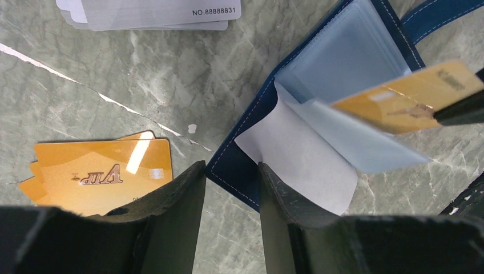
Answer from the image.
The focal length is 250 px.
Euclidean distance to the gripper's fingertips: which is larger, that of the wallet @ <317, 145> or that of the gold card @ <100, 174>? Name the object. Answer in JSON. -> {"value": "gold card"}
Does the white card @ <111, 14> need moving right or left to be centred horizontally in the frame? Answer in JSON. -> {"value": "right"}
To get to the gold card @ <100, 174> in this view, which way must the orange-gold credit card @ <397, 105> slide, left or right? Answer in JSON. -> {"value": "left"}
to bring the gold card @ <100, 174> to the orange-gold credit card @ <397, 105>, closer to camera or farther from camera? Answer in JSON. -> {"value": "closer"}
